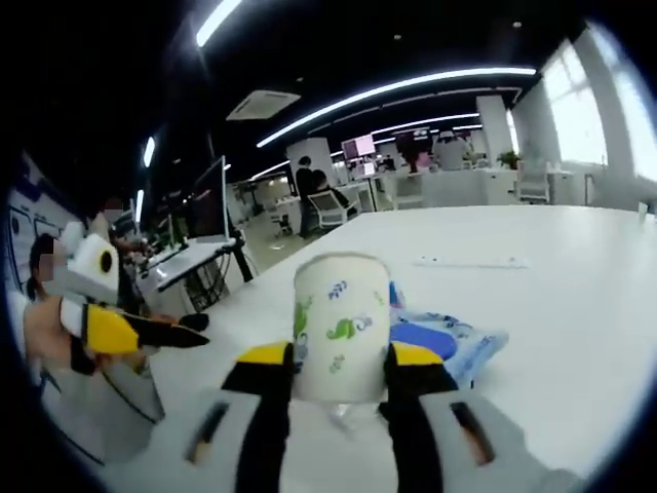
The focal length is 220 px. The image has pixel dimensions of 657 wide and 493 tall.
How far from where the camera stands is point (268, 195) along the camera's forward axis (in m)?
5.337

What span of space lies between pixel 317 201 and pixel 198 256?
2.539 metres

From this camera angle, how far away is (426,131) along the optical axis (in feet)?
8.927

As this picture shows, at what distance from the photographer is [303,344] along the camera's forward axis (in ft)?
0.318

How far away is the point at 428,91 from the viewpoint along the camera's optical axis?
3.497 metres

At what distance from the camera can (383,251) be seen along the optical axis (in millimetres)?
629

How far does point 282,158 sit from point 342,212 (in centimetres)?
352.3

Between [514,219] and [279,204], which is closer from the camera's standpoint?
[514,219]

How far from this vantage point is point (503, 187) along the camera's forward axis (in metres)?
2.210

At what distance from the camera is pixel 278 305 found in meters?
0.468

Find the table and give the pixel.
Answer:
[575, 299]

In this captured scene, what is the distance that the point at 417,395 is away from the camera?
6.3 centimetres

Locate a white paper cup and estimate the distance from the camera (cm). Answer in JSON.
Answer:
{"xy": [339, 327], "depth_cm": 9.7}

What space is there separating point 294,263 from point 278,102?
308.7cm

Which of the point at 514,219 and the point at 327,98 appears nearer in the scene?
the point at 514,219

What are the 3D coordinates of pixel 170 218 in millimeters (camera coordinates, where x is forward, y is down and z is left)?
(1099, -207, 1106)

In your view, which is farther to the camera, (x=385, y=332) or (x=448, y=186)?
(x=448, y=186)

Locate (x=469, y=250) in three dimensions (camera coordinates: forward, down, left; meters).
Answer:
(0.486, 0.001, -0.342)

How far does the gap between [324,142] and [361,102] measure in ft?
4.991
